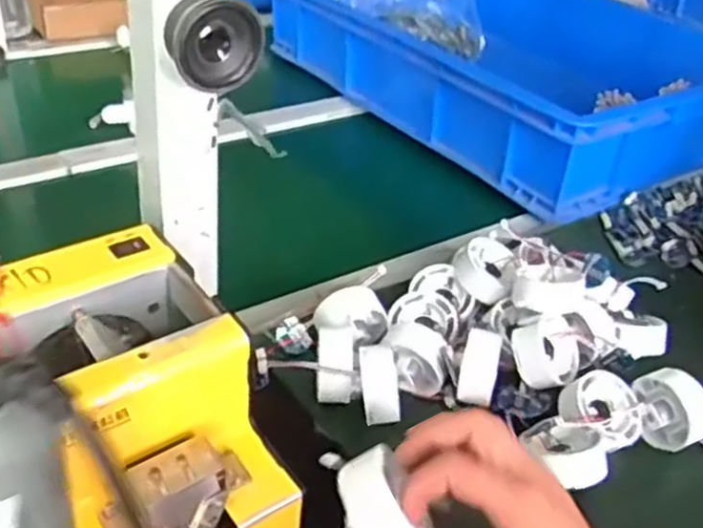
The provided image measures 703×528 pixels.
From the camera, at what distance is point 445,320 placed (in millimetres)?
599

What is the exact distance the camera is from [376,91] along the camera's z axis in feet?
3.145

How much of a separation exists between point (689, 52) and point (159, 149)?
74.7 centimetres

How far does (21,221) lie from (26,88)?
21.3 cm

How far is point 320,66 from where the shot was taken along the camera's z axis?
1.047 metres

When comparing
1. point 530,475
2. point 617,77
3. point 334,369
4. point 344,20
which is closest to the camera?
point 530,475

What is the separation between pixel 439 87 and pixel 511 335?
0.362 metres

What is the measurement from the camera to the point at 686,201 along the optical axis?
0.824 meters

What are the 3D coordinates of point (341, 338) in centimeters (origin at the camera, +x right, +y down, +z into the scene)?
(-0.7, 5.3, 54.3)

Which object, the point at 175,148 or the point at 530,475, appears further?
the point at 175,148

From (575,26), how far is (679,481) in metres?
0.740

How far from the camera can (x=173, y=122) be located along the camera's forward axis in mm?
469

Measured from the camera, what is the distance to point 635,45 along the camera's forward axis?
102.3 centimetres

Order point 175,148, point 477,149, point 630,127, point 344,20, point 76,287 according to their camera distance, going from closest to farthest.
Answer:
point 76,287, point 175,148, point 630,127, point 477,149, point 344,20

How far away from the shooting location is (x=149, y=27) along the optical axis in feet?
1.421

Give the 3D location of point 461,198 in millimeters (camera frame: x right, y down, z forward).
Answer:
(142, -85, 982)

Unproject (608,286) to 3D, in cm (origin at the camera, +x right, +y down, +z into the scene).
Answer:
(21.2, 1.9, 63.1)

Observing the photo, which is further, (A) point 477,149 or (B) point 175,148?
(A) point 477,149

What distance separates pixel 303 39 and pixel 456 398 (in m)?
0.667

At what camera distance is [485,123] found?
0.817 meters

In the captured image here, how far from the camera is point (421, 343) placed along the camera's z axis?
0.554 m

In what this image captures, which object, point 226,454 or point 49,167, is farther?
point 49,167

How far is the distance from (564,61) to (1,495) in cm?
108.5
